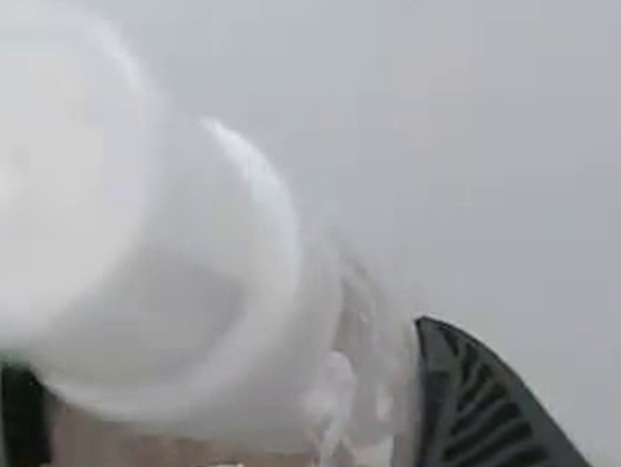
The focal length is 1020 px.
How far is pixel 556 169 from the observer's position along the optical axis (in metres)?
0.475

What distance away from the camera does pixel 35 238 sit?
0.217ft

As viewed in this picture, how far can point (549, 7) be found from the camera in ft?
1.485

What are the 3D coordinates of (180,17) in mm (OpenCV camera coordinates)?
(-71, -117, 547)

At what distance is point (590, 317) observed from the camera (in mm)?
490

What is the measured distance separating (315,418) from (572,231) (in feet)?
1.300

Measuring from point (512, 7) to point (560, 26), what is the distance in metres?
0.023

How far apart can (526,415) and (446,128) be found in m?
0.396

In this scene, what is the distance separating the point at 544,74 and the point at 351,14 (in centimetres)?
9.9

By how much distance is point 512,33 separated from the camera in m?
0.464

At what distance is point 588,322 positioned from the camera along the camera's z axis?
0.492 metres

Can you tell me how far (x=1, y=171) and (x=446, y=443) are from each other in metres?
0.057

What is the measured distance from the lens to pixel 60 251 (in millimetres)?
66

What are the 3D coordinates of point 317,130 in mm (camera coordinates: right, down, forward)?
(4, -53, 529)

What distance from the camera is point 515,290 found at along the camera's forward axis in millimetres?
504

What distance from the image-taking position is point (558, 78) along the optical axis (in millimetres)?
460

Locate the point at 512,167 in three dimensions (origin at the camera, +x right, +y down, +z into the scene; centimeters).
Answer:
(9.5, -3.1, 48.4)
